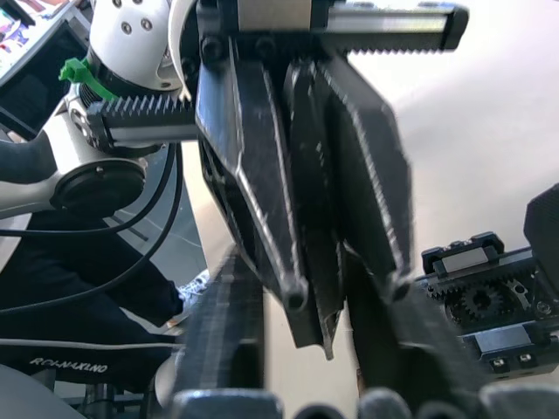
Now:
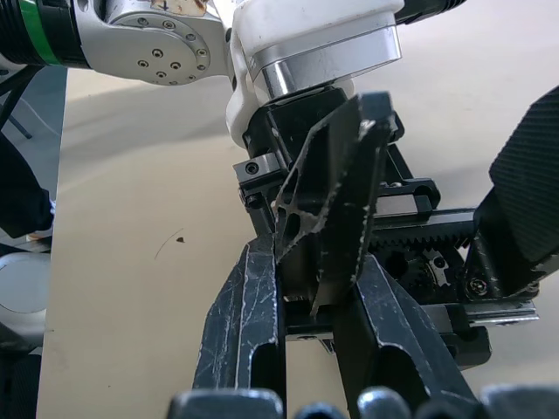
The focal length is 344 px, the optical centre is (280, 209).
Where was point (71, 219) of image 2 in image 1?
hidden
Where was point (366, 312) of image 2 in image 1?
on the gripper
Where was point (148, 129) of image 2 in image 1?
hidden
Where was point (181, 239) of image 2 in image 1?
hidden
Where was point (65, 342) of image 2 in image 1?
hidden
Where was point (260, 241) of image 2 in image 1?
on the gripper
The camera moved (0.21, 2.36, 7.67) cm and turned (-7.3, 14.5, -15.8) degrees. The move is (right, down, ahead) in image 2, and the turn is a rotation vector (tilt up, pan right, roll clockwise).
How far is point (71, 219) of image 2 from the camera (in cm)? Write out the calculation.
Same point in image 1: hidden, so can't triangulate
Estimated depth ≈ 19.5 cm
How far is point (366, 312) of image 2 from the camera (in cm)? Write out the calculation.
Same point in image 1: it moves with the camera, so can't triangulate
Estimated depth ≈ 6.4 cm
